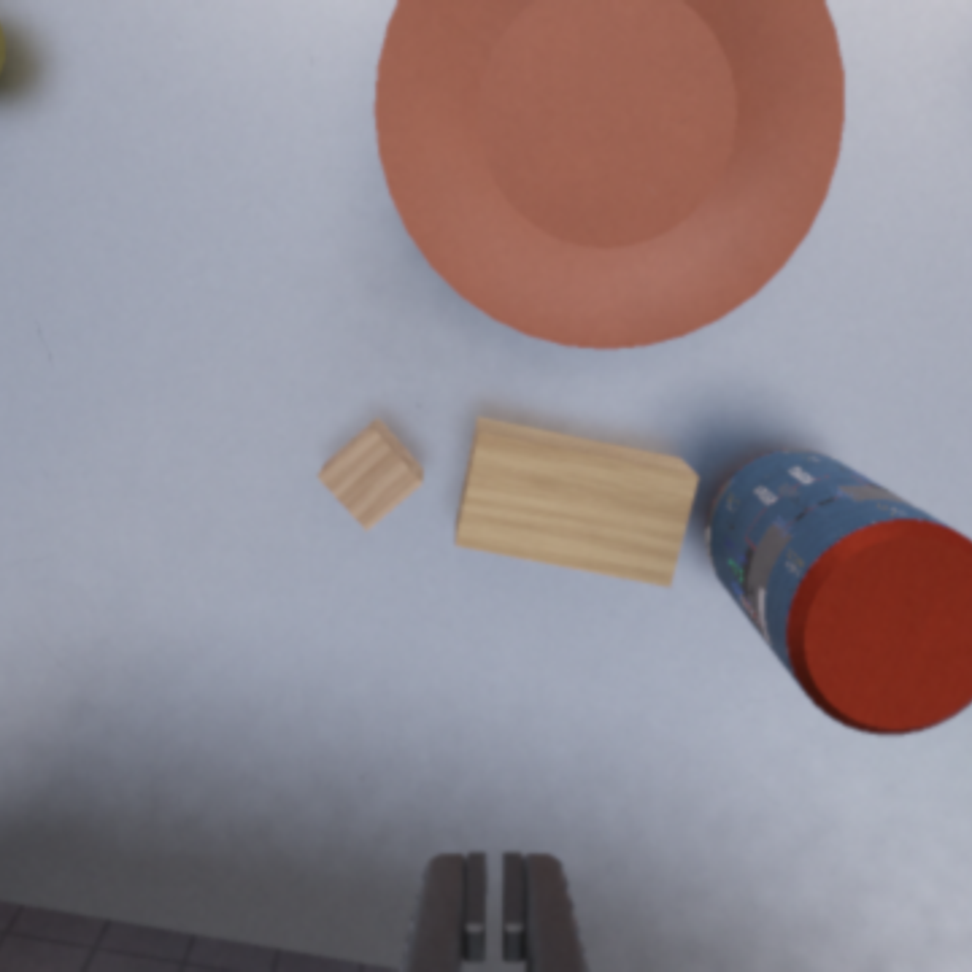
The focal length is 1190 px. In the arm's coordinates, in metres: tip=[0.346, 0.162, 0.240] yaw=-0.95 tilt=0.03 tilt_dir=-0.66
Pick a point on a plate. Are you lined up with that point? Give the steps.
Plate: pixel (608, 155)
Spot straight below the gripper: (466, 418)
Offset right in the picture: about 0.051 m
Offset up in the picture: about 0.095 m
Picture right, in the arm's axes = (cos(yaw), sin(yaw)) = (cos(-0.95), sin(-0.95)) = (0.582, -0.813)
Picture up, in the arm's axes = (-sin(yaw), cos(yaw)) = (0.813, 0.582)
Move = offset right * picture right + offset up * picture up = 0.051 * (0.582, -0.813) + 0.095 * (0.813, 0.582) = (0.107, 0.014) m
New position = tip + move = (0.346, 0.162) + (0.107, 0.014) = (0.453, 0.176) m
Distance to move = sqrt(0.107^2 + 0.014^2) = 0.108 m
Lined up (within 0.02 m)? 0.108 >= 0.02, so no
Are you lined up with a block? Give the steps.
Block: pixel (371, 473)
Spot straight below the gripper: (466, 418)
Offset right in the picture: about -0.034 m
Offset up in the picture: about -0.016 m
Picture right, in the arm's axes = (cos(yaw), sin(yaw)) = (cos(-0.95), sin(-0.95)) = (0.582, -0.813)
Picture up, in the arm's axes = (-sin(yaw), cos(yaw)) = (0.813, 0.582)
Move = offset right * picture right + offset up * picture up = -0.034 * (0.582, -0.813) + (-0.016) * (0.813, 0.582) = (-0.033, 0.018) m
New position = tip + move = (0.346, 0.162) + (-0.033, 0.018) = (0.313, 0.180) m
Distance to move = sqrt((-0.033)^2 + 0.018^2) = 0.038 m
Lined up (within 0.02 m)? 0.038 >= 0.02, so no
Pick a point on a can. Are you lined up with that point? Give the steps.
Can: pixel (859, 592)
Spot straight below the gripper: (466, 418)
Offset right in the picture: about 0.111 m
Offset up in the picture: about -0.032 m
Picture right, in the arm's axes = (cos(yaw), sin(yaw)) = (cos(-0.95), sin(-0.95)) = (0.582, -0.813)
Picture up, in the arm's axes = (-sin(yaw), cos(yaw)) = (0.813, 0.582)
Move = offset right * picture right + offset up * picture up = 0.111 * (0.582, -0.813) + (-0.032) * (0.813, 0.582) = (0.039, -0.109) m
New position = tip + move = (0.346, 0.162) + (0.039, -0.109) = (0.385, 0.053) m
Distance to move = sqrt(0.039^2 + (-0.109)^2) = 0.116 m
Lined up (within 0.02 m)? 0.116 >= 0.02, so no
